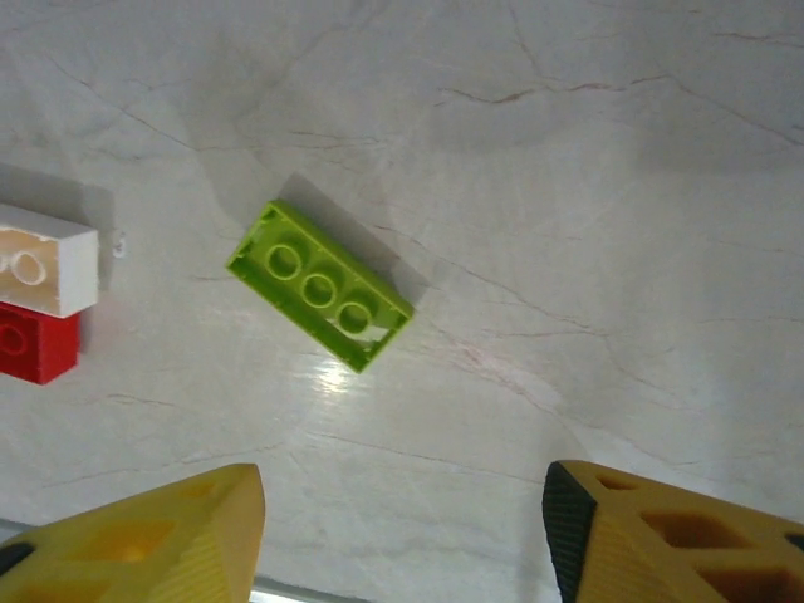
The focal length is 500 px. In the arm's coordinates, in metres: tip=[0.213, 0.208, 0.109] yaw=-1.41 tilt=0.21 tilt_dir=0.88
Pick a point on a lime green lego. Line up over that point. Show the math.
Lime green lego: at (299, 270)
Going straight down, the gripper lands at: (438, 318)
Offset right in the image ≈ -0.048 m
Offset up in the image ≈ 0.020 m
Image right, in the arm's axes = (cos(yaw), sin(yaw)) = (cos(-1.41), sin(-1.41)) = (0.160, -0.987)
Image up, in the arm's axes = (-sin(yaw), cos(yaw)) = (0.987, 0.160)
Move = offset right × image right + offset up × image up = -0.048 × (0.160, -0.987) + 0.020 × (0.987, 0.160) = (0.012, 0.051) m
Goal = tip + move = (0.213, 0.208) + (0.012, 0.051) = (0.225, 0.259) m
Length of the move = √(0.012² + 0.051²) = 0.052 m
Lined up already (within 0.02 m)? 0.052 ≥ 0.02, so no
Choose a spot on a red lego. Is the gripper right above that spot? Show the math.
Red lego: at (38, 342)
Going straight down, the gripper lands at: (438, 318)
Offset right in the image ≈ -0.155 m
Offset up in the image ≈ -0.009 m
Image right, in the arm's axes = (cos(yaw), sin(yaw)) = (cos(-1.41), sin(-1.41)) = (0.160, -0.987)
Image up, in the arm's axes = (-sin(yaw), cos(yaw)) = (0.987, 0.160)
Move = offset right × image right + offset up × image up = -0.155 × (0.160, -0.987) + (-0.009) × (0.987, 0.160) = (-0.034, 0.152) m
Goal = tip + move = (0.213, 0.208) + (-0.034, 0.152) = (0.179, 0.360) m
Length of the move = √((-0.034)² + 0.152²) = 0.156 m
Lined up (within 0.02 m)? 0.156 ≥ 0.02, so no
